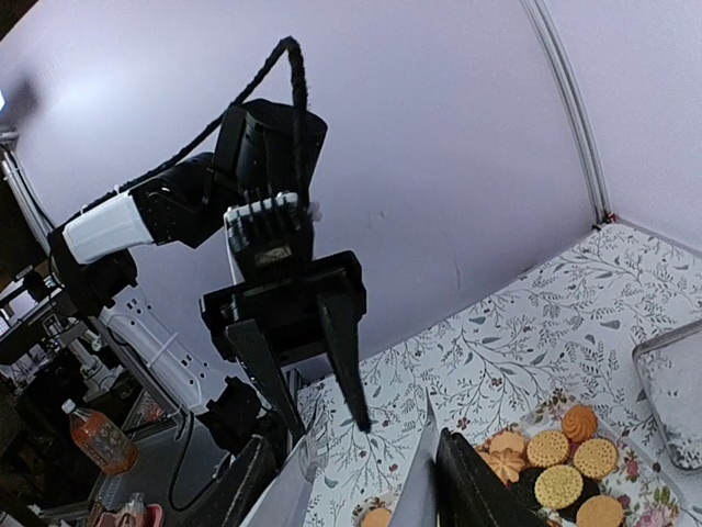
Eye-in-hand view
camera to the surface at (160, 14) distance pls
Maybe 48.0 centimetres.
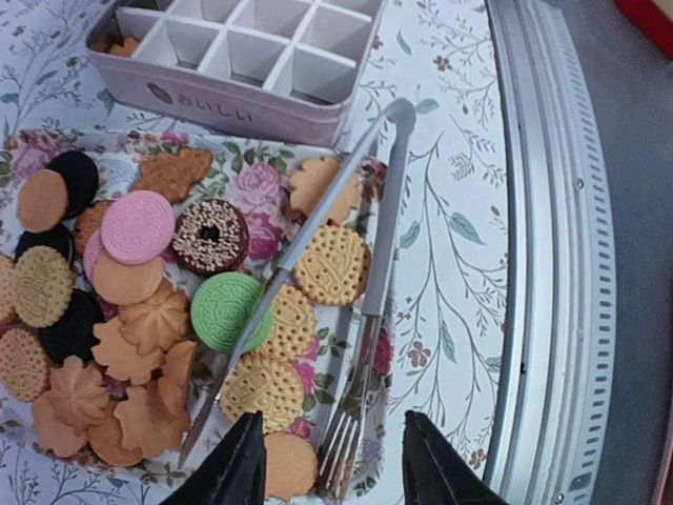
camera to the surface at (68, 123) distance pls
Maybe 20.6 centimetres.
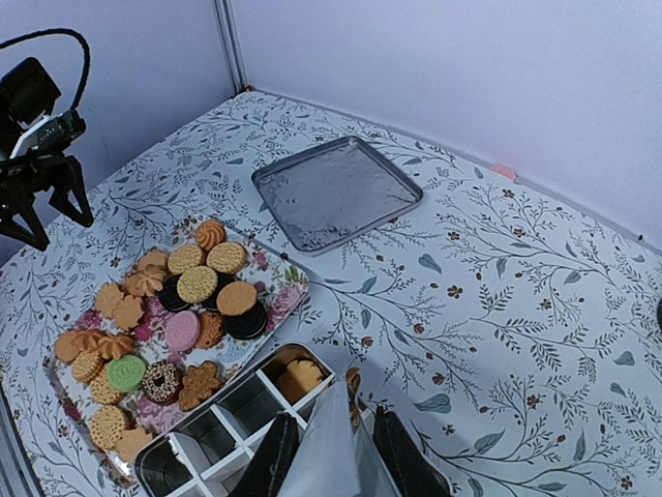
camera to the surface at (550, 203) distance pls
Maybe 43.4 centimetres.
